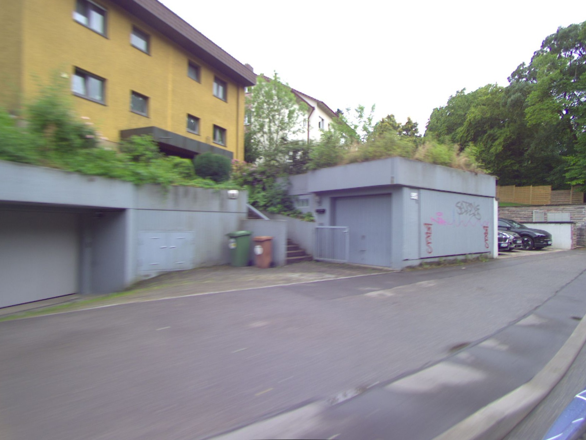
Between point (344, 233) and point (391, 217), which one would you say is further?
point (344, 233)

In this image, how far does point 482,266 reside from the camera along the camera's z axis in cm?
1112

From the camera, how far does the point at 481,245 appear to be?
1271 cm

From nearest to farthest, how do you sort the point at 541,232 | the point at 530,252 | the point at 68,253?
the point at 68,253, the point at 530,252, the point at 541,232

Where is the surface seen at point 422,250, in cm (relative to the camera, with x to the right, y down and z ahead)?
(381, 87, 1063)

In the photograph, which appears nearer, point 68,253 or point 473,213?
point 68,253

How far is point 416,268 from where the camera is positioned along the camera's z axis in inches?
403

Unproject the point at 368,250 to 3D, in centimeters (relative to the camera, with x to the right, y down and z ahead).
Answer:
(238, 93, 1145)

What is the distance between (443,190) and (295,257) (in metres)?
5.07

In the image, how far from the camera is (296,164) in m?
13.9

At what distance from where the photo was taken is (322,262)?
11703 mm

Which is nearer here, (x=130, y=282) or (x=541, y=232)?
(x=130, y=282)

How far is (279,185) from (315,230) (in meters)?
2.24

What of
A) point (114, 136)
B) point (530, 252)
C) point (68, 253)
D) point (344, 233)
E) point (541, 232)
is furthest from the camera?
point (541, 232)

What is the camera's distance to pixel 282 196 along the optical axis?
13882mm

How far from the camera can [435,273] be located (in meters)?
9.40

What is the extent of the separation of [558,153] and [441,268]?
3287 cm

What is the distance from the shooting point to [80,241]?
33.3ft

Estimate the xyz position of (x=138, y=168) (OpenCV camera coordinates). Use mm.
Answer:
(-4335, -1383, 10233)

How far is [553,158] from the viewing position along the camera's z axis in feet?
115

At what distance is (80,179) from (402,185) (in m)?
8.23

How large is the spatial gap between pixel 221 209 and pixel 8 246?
5.46 metres

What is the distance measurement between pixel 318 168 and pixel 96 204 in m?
6.76
